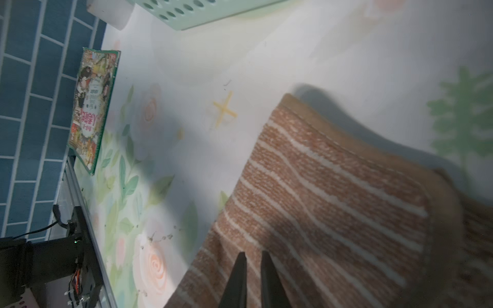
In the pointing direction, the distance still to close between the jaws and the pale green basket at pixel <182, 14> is 5.5 in.
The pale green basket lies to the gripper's left.
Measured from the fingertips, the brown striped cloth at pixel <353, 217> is 2.2 in away.
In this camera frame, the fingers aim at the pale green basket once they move up.
